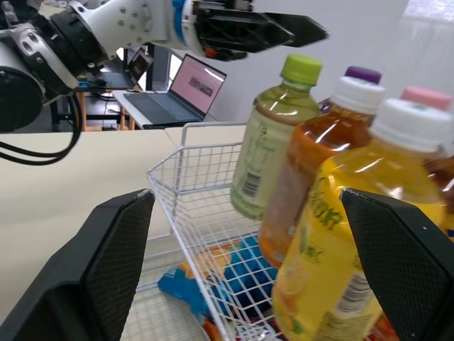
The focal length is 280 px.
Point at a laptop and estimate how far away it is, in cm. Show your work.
Pixel: (197, 83)
Endpoints: (146, 118), (219, 71)
Size in the image = √((219 - 146)² + (118 - 71)²) = 87 px
Actual size ≈ 33.9 cm
Distance = focal length · actual size / size in the image = 280 · 33.9 / 87 = 109.1 cm
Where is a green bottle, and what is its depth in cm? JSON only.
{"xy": [286, 104], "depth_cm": 23.6}
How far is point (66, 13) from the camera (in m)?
0.26
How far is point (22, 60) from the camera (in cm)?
25.0
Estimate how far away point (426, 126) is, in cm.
11.5
